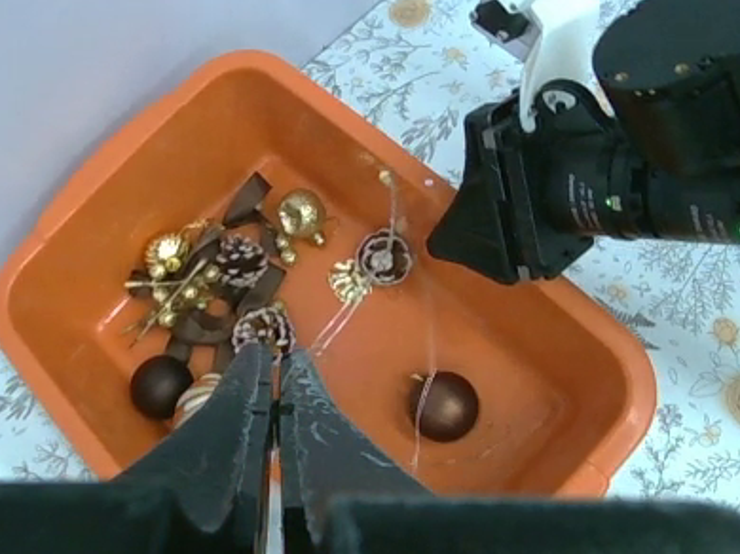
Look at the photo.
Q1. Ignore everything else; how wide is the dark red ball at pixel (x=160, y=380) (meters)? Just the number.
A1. 0.038

